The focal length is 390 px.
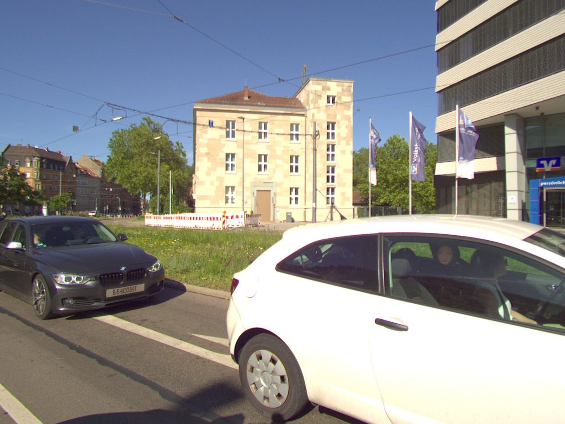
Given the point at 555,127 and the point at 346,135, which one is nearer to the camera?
the point at 555,127

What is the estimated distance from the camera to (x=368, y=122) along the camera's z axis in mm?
24829

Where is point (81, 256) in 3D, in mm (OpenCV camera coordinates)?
(-2925, 629, 5488)

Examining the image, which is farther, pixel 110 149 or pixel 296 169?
pixel 110 149

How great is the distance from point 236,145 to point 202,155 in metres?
3.77

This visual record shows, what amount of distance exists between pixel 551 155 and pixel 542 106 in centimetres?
412

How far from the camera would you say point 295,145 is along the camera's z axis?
43.5 metres

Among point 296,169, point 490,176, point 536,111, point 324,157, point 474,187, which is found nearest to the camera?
point 536,111

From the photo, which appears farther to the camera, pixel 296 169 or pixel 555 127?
pixel 296 169

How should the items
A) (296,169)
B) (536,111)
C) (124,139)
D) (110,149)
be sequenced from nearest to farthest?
(536,111), (296,169), (110,149), (124,139)

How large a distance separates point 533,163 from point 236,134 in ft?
88.7

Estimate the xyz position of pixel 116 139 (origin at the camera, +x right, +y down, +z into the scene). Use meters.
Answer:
(-29.98, -12.66, 68.09)

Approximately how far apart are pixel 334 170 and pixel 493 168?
15811 mm

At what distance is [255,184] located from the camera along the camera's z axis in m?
42.4

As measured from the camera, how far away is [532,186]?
2805cm

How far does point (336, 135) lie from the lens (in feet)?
141

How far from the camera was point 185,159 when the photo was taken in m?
67.8

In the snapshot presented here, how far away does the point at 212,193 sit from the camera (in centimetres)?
4134

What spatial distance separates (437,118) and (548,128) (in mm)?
8463

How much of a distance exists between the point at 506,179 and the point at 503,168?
39.7 inches

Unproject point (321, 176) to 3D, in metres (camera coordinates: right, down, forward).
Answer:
(4.22, -3.74, 42.57)

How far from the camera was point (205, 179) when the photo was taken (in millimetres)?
41183

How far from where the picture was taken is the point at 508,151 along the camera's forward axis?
2942cm
